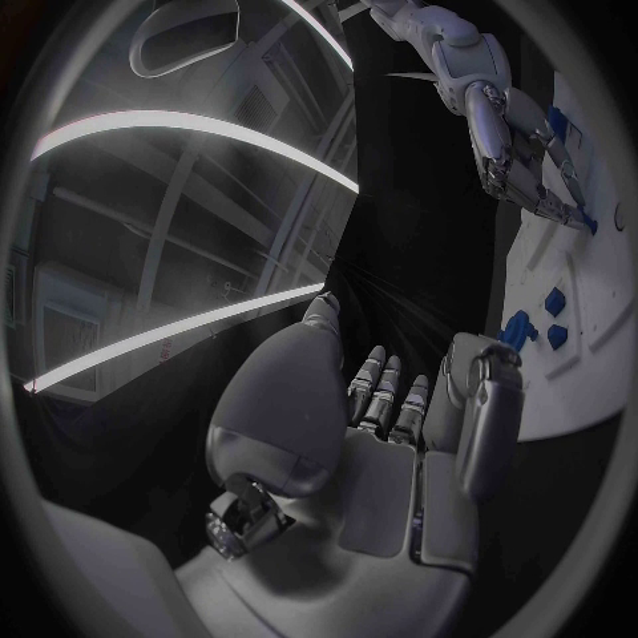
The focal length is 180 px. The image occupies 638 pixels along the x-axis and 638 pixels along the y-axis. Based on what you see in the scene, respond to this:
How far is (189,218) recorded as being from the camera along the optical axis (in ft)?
5.17

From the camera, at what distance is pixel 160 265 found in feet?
4.95

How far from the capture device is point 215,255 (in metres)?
2.01

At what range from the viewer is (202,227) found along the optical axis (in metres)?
1.74

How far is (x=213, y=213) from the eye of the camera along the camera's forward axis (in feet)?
5.83

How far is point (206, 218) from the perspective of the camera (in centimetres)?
173.9

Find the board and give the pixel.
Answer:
(592,334)
